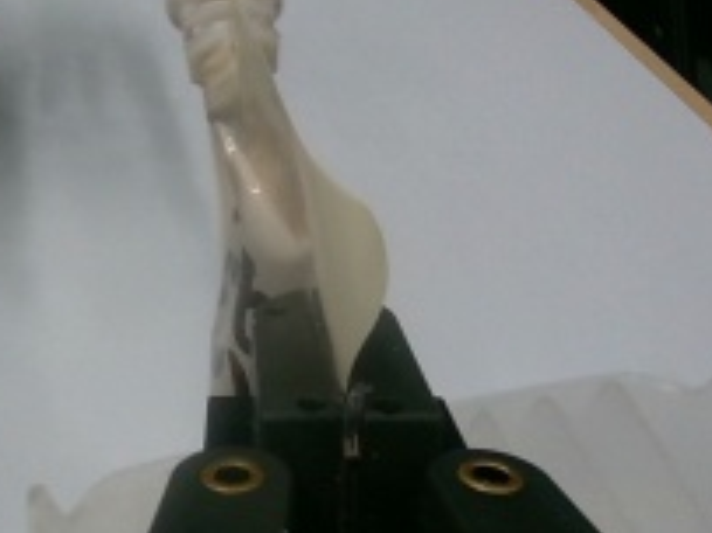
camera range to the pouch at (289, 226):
103 mm.
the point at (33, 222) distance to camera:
382 mm.
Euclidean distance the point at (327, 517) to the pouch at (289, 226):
40 mm.
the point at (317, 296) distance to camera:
105 mm.
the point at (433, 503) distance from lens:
73 mm.
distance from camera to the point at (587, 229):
432 mm.
